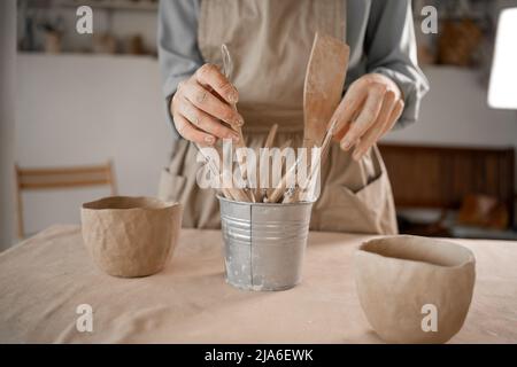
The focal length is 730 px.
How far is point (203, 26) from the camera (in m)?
1.346
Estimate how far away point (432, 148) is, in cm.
329.3
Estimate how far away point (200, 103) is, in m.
1.054
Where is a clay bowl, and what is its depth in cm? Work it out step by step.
Pixel: (415, 287)
Endpoints: (355, 273), (470, 301)
Span in the image = √((470 - 355)² + (301 - 273)²) = 118 px
True span ≈ 13.7 cm
Distance from the camera = focal length · true span / span in the image = 730 · 13.7 / 118 = 84.8 cm
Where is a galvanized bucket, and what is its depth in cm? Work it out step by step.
Pixel: (264, 243)
Endpoints: (263, 289), (264, 203)
Span in the image = √((264 - 263)² + (289 - 203)²) = 86 px
True span ≈ 11.8 cm
Distance from the camera = focal length · true span / span in the image = 730 · 11.8 / 86 = 100.2 cm
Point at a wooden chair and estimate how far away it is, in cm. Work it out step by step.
Pixel: (60, 181)
Endpoints: (16, 192), (113, 169)
Span in the image = √((113 - 16)² + (192 - 169)²) = 100 px
True span ≈ 36.2 cm
Distance from the camera = focal length · true span / span in the image = 730 · 36.2 / 100 = 264.3 cm
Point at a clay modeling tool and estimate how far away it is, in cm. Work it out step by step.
Pixel: (319, 96)
Endpoints: (291, 198), (336, 38)
Span in the image = √((336 - 291)² + (198 - 38)²) = 166 px
True span ≈ 24.2 cm
Distance from the camera = focal length · true span / span in the image = 730 · 24.2 / 166 = 106.4 cm
